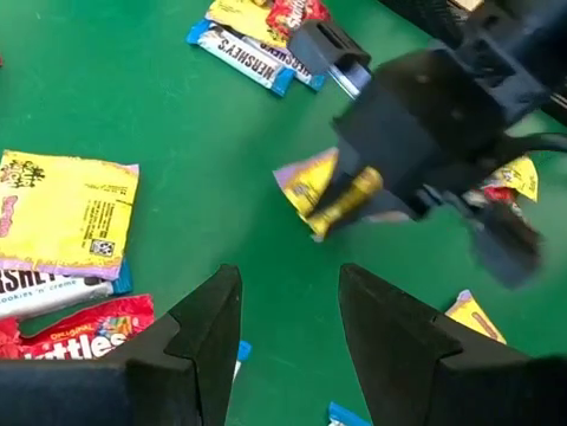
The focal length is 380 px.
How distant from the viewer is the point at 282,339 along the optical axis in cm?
24.3

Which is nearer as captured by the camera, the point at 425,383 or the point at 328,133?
the point at 425,383

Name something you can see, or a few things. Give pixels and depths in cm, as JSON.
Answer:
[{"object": "red packet", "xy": [57, 331], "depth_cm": 18.6}, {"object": "white-and-blue bar", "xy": [10, 292], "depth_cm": 18.5}]

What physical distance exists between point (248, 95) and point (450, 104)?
18.2 centimetres

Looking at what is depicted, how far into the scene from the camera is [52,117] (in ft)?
0.797

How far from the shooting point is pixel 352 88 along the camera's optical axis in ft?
0.746

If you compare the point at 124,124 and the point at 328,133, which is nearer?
the point at 124,124

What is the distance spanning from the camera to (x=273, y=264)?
10.37 inches

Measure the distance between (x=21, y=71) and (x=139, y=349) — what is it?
10.69 inches

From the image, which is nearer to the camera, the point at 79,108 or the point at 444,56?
the point at 444,56

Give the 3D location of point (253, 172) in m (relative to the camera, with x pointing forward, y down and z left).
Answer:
(0.290, -0.031, 0.023)

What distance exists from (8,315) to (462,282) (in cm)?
32.3

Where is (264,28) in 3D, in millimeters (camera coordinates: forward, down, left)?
(347, -167, 18)

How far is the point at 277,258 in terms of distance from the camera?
0.874ft

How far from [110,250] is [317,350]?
14.3cm

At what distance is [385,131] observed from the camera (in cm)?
19.3

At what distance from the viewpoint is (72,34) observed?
10.90 inches

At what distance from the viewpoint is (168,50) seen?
308 millimetres
